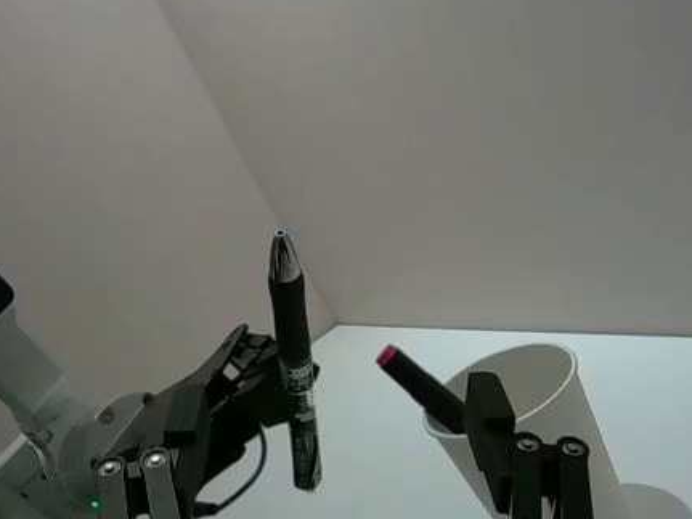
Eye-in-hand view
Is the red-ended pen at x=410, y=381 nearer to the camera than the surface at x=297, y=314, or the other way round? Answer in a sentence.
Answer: The surface at x=297, y=314 is closest.
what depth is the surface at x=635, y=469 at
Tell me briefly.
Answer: Around 0.423 meters.
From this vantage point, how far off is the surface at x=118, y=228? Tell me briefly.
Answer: Somewhere near 0.942 meters.
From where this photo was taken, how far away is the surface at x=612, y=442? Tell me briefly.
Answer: Estimated at 0.459 meters.
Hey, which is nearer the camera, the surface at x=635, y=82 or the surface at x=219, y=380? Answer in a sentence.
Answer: The nearer one is the surface at x=219, y=380.
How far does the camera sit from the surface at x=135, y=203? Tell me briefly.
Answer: Depth: 0.956 meters.
